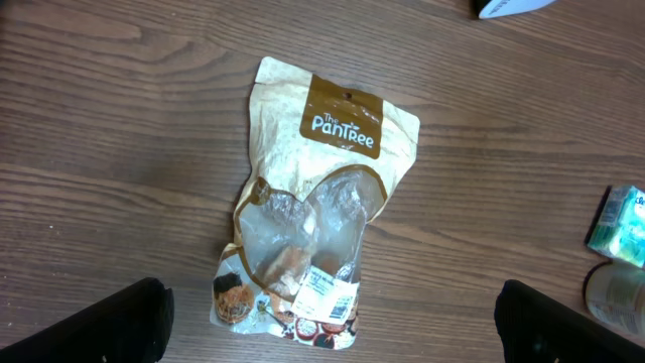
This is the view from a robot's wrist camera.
> If the image were spun half a turn in its own plane, would the green packet located at (617, 241) lie to the right or left of the white barcode sticker located at (326, 296)? Answer in JSON.
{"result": "left"}
> In the camera image, is it false that the white barcode sticker located at (326, 296) isn't on the green packet located at (617, 241)'s left? Answer in JSON.
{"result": "yes"}
> To crop the green packet located at (617, 241) out of the photo while keeping the white barcode sticker located at (326, 296), which edge should you trim from: bottom or top? Answer in JSON.
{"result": "top"}
